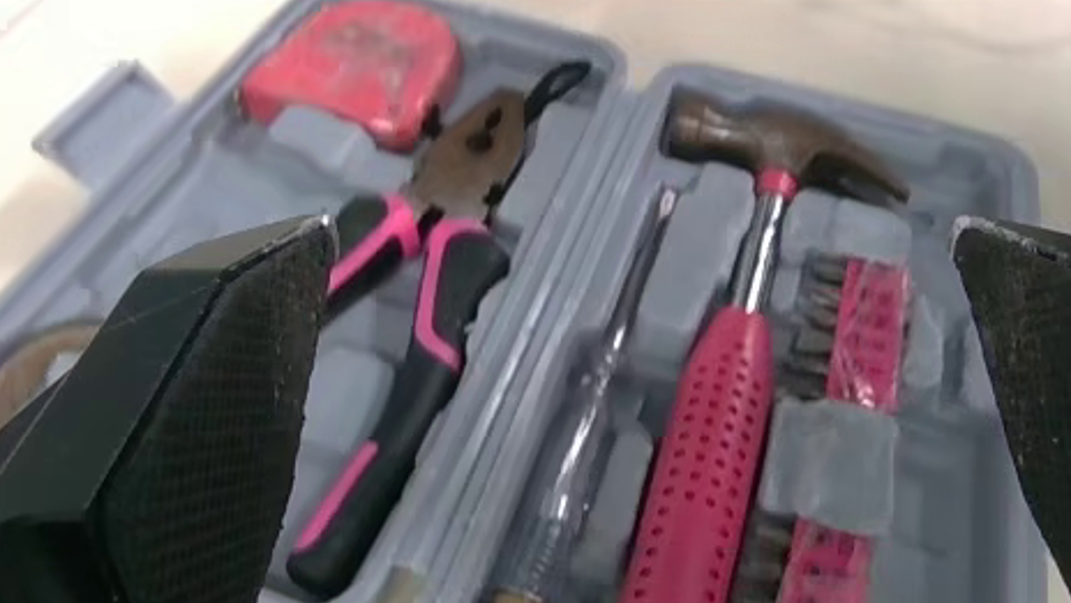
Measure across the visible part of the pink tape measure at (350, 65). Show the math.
Actual span: about 6.0 cm
Opposite edges: (271, 48), (453, 87)
Apparent span = sqrt((453 - 271)^2 + (87 - 48)^2) = 186 px
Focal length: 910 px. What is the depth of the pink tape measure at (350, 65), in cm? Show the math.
Depth = focal length * actual span / apparent span = 910 * 6.0 / 186 = 29.4 cm
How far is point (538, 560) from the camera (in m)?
0.188
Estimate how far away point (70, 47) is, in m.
0.324
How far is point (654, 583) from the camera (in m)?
0.183
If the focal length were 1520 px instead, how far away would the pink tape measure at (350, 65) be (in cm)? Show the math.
Depth = focal length * actual span / apparent span = 1520 * 6.0 / 186 = 49.0 cm
